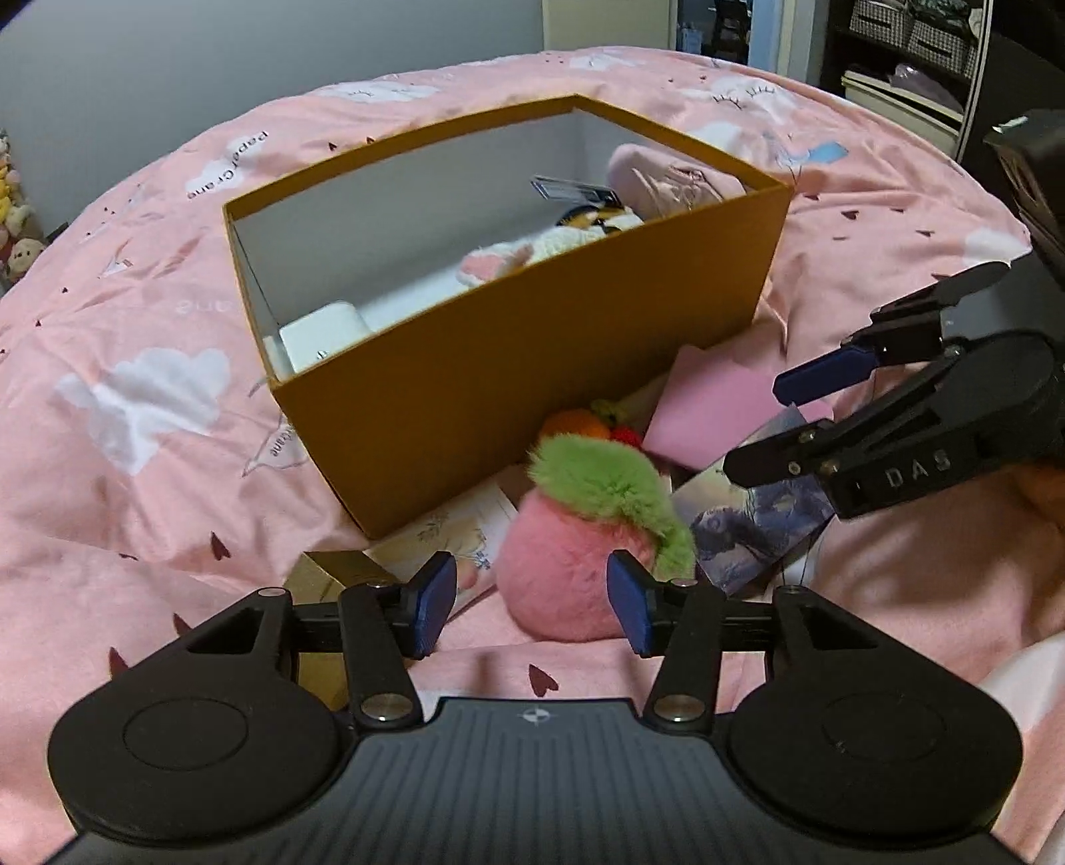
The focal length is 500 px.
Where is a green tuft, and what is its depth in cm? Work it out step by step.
Pixel: (600, 478)
Edges: (546, 438), (693, 549)
Apparent size = sqrt((693 - 546)^2 + (549 - 438)^2) = 184 px
True size: about 8.1 cm
Distance = focal length * true size / apparent size = 500 * 8.1 / 184 = 22.0 cm
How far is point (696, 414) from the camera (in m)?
0.26
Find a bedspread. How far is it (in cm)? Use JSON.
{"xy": [160, 488], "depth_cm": 22.7}
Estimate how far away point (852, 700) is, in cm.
5.2
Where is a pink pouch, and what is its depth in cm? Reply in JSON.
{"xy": [715, 400], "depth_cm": 25.8}
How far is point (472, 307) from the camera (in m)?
0.18
